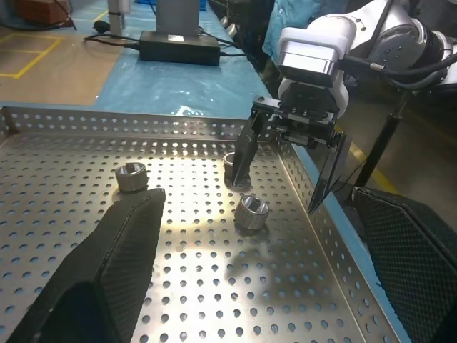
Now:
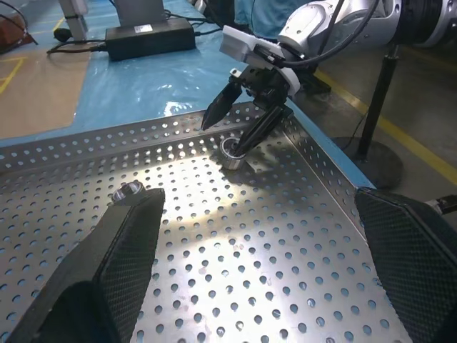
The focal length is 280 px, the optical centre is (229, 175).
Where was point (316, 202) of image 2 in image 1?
[292, 217]
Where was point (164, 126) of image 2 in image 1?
[175, 124]
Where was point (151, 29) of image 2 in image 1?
[182, 40]
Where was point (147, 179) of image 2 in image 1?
[149, 164]
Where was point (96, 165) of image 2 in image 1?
[106, 143]
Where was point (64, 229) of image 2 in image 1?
[66, 189]
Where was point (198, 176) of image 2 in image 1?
[195, 173]
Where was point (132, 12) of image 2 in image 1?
[169, 22]
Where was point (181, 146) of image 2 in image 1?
[185, 145]
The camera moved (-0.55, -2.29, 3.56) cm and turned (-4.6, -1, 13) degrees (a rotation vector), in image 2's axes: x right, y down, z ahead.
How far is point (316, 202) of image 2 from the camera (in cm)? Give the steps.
Match in image 1: (292, 217)
Lens distortion: small
Without the rotation = (292, 217) rotated by (4.6, 1, -13) degrees = (302, 179)
Disparity in y = 179 - 202 = -23 px
Pixels from centre = 179 - 175 = 4 px
Depth = (focal length × move down - pixels from centre × move ahead) / disparity = (280 × (-2.29) - 4 × 3.56) / (-23) = (-641.2 - 14.24) / (-23) = -655.44 / (-23) = 28.5 cm
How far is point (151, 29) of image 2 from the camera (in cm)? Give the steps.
Match in image 1: (182, 40)
Lens distortion: small
Without the rotation = (182, 40) rotated by (4.6, 1, -13) degrees = (152, 26)
Disparity in y = 26 - 29 = -3 px, too small to triangulate
Estimated depth ≈ 61.4 cm
